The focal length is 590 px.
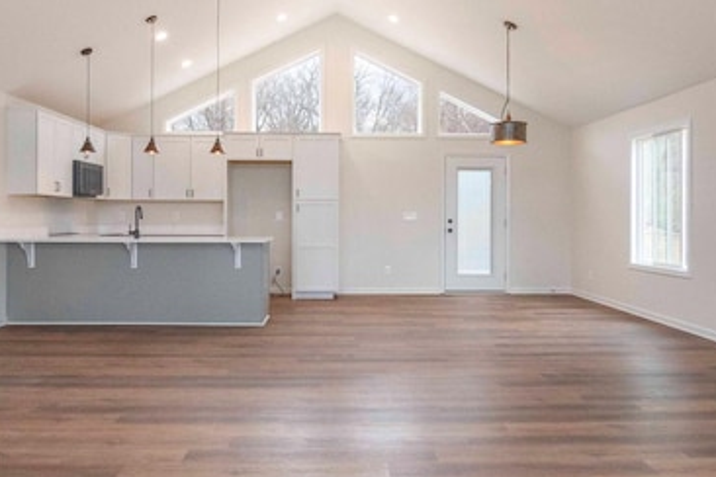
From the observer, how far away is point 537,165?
884 centimetres

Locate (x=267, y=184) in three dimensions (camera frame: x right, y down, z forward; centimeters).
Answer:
(-138, -82, 884)

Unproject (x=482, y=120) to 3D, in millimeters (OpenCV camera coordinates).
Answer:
(1872, -1797, 8803)

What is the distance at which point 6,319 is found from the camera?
20.2 ft

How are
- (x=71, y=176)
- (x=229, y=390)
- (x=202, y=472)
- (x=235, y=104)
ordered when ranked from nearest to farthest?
(x=202, y=472), (x=229, y=390), (x=71, y=176), (x=235, y=104)

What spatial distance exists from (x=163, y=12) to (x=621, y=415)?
551 centimetres

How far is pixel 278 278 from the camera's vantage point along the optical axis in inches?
349

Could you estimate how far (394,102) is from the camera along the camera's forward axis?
881 centimetres

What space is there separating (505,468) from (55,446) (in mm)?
2182

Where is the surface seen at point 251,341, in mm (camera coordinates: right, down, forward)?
(-988, 941, 5473)

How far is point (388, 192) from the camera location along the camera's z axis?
28.8ft

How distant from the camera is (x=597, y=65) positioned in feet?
20.7

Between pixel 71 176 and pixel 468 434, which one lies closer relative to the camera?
pixel 468 434

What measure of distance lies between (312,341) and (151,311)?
191 cm

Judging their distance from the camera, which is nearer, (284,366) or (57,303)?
(284,366)

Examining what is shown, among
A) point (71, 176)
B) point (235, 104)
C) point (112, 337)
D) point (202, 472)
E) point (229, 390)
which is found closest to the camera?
point (202, 472)

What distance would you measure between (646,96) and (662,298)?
7.38 feet

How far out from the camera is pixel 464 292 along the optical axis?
889 centimetres

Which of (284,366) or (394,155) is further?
(394,155)

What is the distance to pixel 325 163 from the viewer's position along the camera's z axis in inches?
330

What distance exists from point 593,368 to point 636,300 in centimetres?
291

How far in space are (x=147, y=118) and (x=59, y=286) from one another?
335 centimetres

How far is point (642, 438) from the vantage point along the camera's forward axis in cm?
310
